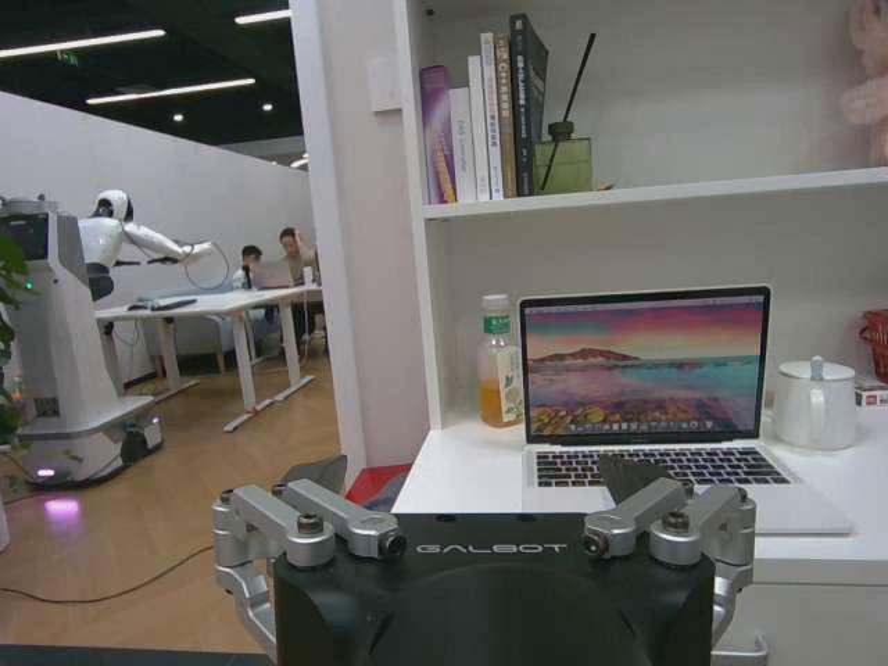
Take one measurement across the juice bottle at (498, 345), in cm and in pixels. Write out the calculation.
True size ≈ 20.3 cm
Opposite edges: (497, 294), (502, 426)
Apparent size = √((502 - 497)² + (426 - 294)²) = 132 px
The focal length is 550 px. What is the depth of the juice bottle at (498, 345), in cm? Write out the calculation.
Distance = focal length × true size / apparent size = 550 × 20.3 / 132 = 84.6 cm
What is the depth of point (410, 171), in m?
0.790
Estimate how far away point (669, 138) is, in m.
0.948
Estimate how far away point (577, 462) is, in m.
0.680
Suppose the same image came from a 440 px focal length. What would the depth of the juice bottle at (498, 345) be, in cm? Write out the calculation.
Distance = focal length × true size / apparent size = 440 × 20.3 / 132 = 67.7 cm
